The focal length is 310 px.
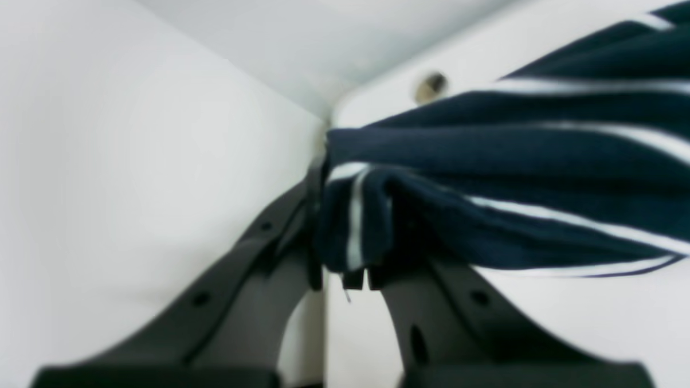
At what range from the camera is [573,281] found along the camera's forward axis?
0.326 metres

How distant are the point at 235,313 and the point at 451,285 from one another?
4.4 centimetres

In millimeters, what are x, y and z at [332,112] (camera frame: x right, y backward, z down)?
(-35, -835, -219)

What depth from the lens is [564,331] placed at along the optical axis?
318 millimetres

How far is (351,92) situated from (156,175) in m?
0.467

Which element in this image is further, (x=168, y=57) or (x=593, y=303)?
(x=168, y=57)

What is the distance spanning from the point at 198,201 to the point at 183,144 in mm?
113

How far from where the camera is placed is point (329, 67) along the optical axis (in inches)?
27.76

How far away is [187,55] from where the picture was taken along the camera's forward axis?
0.629m

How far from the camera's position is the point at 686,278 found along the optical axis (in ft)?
0.887

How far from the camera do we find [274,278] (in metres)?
0.078

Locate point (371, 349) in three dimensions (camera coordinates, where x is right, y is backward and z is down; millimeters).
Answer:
(40, -468, 235)

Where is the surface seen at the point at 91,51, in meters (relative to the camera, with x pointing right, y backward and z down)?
(-0.422, -0.513, -0.237)

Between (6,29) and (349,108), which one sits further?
(349,108)

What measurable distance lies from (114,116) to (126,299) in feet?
0.986

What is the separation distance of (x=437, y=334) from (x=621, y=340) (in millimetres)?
339

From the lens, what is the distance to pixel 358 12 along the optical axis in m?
0.589

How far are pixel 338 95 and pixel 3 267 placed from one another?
2.198 ft

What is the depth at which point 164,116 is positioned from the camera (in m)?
0.574

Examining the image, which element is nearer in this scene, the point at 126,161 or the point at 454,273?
the point at 454,273

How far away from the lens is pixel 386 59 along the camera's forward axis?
0.677m

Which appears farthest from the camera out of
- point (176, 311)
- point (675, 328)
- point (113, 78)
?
point (113, 78)

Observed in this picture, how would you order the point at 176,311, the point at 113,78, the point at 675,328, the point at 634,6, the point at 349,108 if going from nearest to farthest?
1. the point at 176,311
2. the point at 675,328
3. the point at 634,6
4. the point at 113,78
5. the point at 349,108
